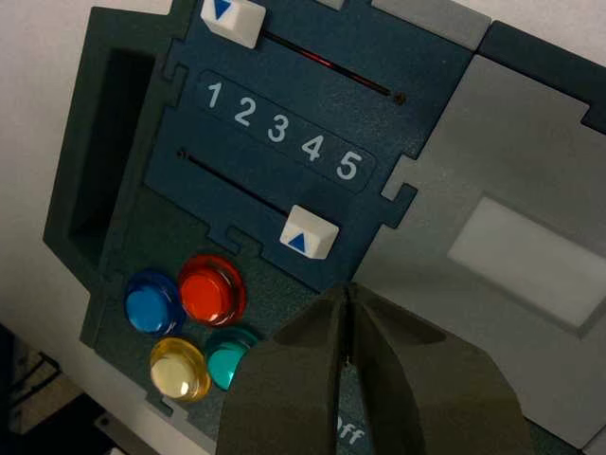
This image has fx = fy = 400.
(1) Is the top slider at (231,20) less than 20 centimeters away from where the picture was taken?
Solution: yes
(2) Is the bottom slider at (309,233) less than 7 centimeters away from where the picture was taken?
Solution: no
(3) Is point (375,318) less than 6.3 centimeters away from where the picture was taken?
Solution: no
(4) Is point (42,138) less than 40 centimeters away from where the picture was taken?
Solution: yes
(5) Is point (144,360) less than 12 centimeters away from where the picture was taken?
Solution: no
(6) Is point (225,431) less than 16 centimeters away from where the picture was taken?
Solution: yes
